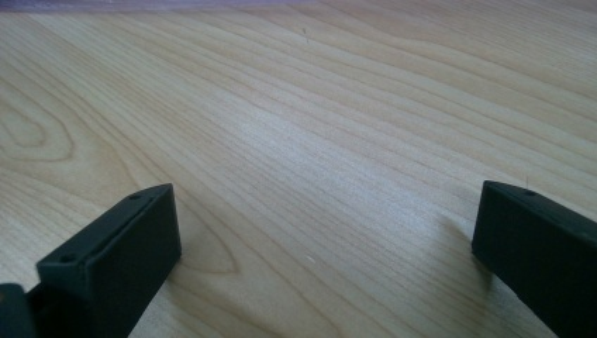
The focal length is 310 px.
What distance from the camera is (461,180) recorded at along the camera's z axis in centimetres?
10.0

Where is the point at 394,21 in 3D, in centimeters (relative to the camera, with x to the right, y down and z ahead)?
(4.5, -6.8, 14.0)

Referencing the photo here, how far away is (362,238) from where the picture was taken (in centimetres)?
9.1

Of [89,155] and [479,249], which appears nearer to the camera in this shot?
[479,249]

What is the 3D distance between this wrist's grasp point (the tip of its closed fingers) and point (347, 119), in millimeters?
27

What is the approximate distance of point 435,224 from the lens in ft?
0.307

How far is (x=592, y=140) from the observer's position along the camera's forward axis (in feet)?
0.349

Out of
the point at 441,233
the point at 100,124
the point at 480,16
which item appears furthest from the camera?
the point at 480,16

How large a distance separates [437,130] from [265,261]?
0.248ft

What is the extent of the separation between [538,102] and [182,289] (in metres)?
0.140

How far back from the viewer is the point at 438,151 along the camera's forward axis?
0.347ft

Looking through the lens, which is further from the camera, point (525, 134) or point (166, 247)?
point (525, 134)

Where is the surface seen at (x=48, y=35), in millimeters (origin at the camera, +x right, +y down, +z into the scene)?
(-114, -61, 139)

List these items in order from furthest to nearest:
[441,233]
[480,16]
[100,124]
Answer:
[480,16]
[100,124]
[441,233]

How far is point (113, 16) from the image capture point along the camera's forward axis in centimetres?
14.4

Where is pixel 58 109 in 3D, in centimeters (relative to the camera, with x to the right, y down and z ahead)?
(-9.3, -2.3, 11.8)

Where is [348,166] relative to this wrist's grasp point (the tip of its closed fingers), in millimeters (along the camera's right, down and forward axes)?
(8, -7, -9)

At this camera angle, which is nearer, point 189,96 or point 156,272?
point 156,272

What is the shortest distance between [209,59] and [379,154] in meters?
0.081

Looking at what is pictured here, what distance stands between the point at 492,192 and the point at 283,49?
98 mm

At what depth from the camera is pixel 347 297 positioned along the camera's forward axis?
8.4 cm

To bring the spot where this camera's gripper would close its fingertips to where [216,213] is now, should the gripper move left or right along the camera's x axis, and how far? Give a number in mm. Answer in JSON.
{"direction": "left", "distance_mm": 35}

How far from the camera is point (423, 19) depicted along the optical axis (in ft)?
0.461

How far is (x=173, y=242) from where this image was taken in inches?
3.09

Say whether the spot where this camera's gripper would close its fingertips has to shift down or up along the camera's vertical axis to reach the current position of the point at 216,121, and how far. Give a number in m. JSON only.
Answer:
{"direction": "up", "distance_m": 0.024}

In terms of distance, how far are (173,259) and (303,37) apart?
0.107 meters
